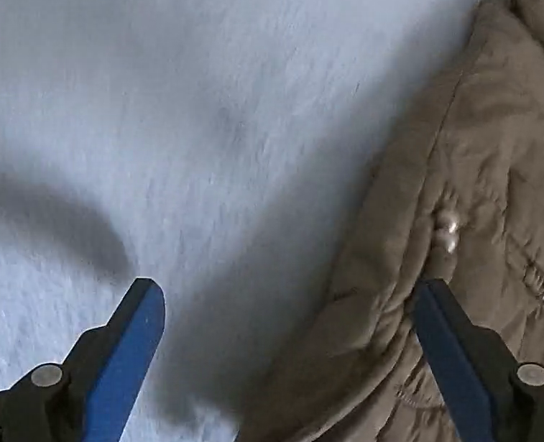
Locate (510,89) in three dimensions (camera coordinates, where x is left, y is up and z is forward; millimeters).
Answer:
(-147, 78, 237)

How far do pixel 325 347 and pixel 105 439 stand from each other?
3.68 inches

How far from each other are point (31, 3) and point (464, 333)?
6.54 inches

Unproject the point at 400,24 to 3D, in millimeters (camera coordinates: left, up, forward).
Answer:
(-77, 117, 239)

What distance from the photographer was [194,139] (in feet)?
0.517

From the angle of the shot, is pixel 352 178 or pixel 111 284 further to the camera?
pixel 352 178

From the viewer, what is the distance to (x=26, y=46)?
4.94 inches

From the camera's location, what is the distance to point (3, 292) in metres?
0.116

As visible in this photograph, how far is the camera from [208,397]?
0.148 m

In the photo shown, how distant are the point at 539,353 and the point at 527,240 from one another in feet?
0.226

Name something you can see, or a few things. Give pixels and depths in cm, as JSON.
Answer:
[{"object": "blue bed", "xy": [21, 64], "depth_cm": 12.5}]

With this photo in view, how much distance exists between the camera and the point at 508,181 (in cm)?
21.7

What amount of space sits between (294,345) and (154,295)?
0.242 feet

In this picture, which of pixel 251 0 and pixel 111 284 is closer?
pixel 111 284

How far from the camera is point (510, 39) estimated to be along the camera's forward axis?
255 mm

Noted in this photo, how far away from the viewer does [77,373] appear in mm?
76

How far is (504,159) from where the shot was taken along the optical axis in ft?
0.710
